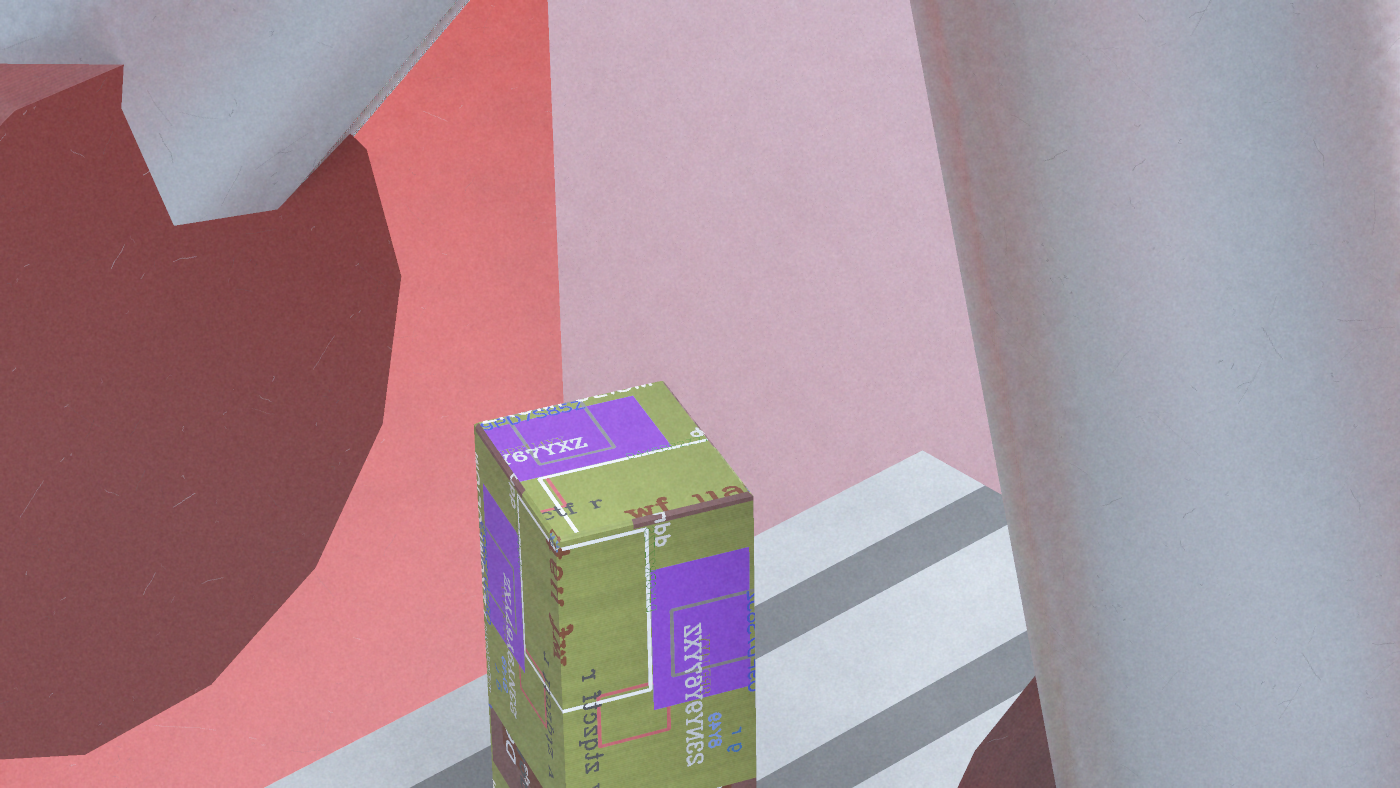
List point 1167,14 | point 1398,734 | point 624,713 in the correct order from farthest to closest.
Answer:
point 624,713 > point 1398,734 > point 1167,14

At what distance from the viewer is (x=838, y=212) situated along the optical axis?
7.573ft

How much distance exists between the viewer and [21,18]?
499 millimetres

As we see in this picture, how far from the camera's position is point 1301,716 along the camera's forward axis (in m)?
0.635

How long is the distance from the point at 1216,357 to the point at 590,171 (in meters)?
1.909

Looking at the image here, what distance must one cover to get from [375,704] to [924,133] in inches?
19.97

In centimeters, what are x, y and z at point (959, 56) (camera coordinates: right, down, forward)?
(3.7, -4.8, 56.8)

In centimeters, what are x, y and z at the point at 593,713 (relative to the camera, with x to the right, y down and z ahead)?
(-2.1, 6.3, 79.0)

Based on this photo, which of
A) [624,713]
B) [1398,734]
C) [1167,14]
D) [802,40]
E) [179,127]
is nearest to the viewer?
[179,127]

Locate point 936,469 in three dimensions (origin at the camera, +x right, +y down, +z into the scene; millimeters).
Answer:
(67, 21, 1132)

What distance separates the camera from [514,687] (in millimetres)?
816

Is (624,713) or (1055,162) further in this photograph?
(624,713)

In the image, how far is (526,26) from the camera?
10.543 feet

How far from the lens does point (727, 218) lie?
2392 millimetres

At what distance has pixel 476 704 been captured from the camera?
1.040m

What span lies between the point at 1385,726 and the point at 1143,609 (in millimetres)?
48

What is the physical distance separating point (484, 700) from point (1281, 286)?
19.49 inches

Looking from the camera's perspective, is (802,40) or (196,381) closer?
(196,381)

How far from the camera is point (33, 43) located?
50.0 cm

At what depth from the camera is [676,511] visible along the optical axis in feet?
2.538

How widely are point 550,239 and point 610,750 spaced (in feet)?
6.995

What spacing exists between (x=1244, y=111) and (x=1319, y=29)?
0.015m
